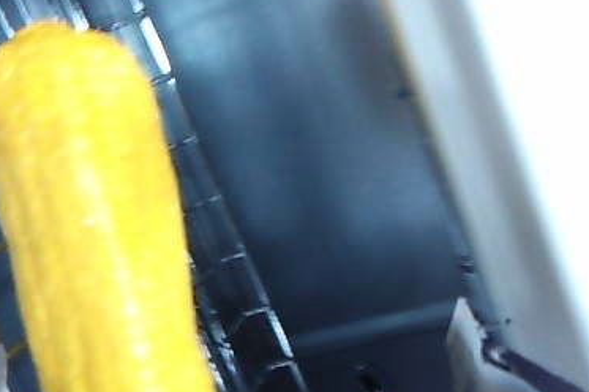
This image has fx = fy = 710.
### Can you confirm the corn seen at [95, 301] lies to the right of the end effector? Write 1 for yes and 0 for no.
0

